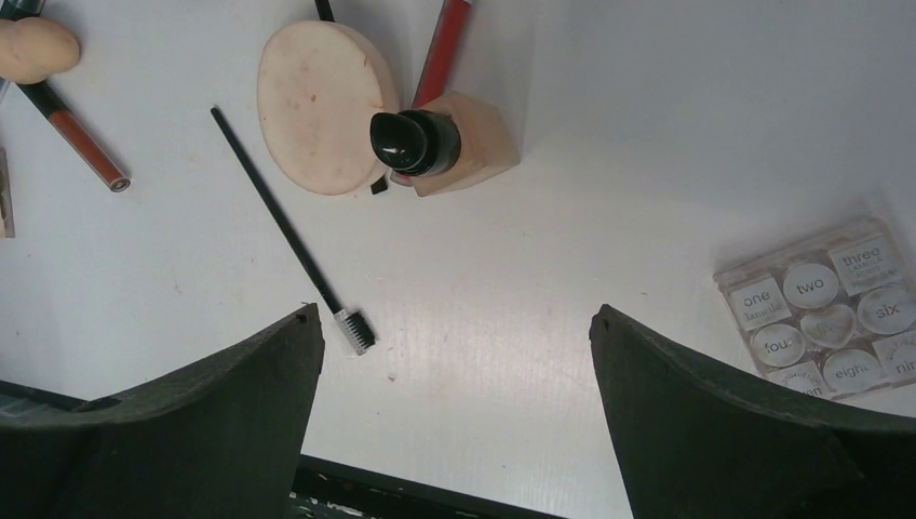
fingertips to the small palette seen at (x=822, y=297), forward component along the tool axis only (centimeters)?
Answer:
2.9 centimeters
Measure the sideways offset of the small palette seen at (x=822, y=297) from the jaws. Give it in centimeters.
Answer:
15.5 centimeters to the right
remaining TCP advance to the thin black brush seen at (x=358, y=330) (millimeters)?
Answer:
63 millimeters
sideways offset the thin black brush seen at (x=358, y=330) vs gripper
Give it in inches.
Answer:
2.4 inches to the left
